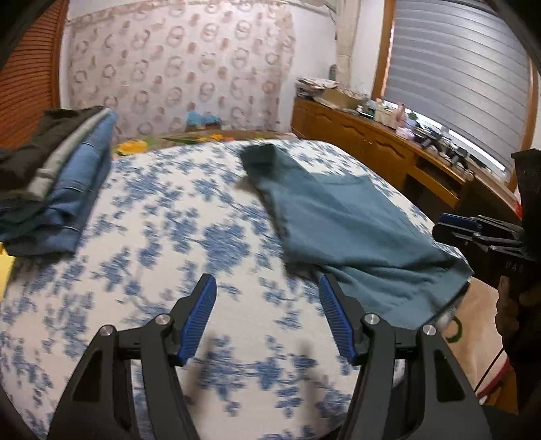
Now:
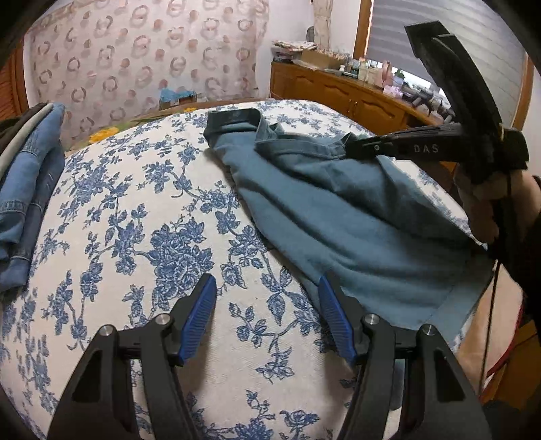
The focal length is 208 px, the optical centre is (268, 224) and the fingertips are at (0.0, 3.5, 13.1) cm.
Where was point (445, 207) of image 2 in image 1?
[429, 234]
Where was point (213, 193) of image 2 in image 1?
[250, 208]
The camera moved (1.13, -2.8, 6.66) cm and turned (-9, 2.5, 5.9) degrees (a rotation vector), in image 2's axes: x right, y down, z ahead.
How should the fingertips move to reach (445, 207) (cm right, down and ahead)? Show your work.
Match in image 1: (429, 234)
Lens distortion: too large to triangulate
Depth by eye ≈ 20.5 cm
Right of the camera ≈ 24.0 cm
Down from the camera ≈ -2.4 cm
From the fingertips = (right, down, depth) − fingertips = (24.0, -2.4, 20.5) − (0.0, 3.5, 13.1) = (24.0, -5.9, 7.4) cm
Would closing now pinch that exact spot? no
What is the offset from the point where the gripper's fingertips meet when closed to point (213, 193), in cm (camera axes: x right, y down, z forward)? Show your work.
Match in image 1: (250, 208)
Lens distortion: small
With the camera's turn undone = (250, 208) rotated by (9, -2.5, -5.9) degrees = (237, 177)
Shift in x = 237 − 213 = 24 px
Pixels from centre = 237 − 268 = -31 px
Depth = (focal length × move right − pixels from centre × move ahead) / shift = (208 × 1.13 − (-31) × 6.66) / 24 = (235.04 − (-206.46)) / 24 = 441.5 / 24 = 18.4 cm
Right of the camera ≈ -5.0 cm
Down from the camera ≈ -2.9 cm
From the fingertips = (right, down, depth) − fingertips = (-5.0, -2.9, 18.4) − (0.0, 3.5, 13.1) = (-5.0, -6.4, 5.3) cm
Would closing now pinch that exact spot? no
